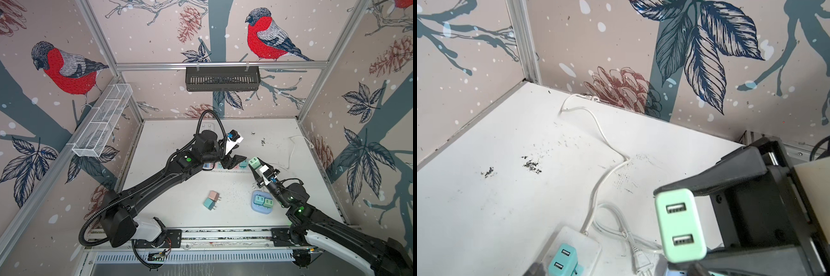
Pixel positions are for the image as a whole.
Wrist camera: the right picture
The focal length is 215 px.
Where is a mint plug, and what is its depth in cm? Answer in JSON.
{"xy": [680, 224], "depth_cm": 13.3}
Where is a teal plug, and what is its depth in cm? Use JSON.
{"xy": [563, 265], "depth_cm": 29.8}
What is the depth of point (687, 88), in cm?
60.2
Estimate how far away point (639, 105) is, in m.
0.70
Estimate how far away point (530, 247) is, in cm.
38.0
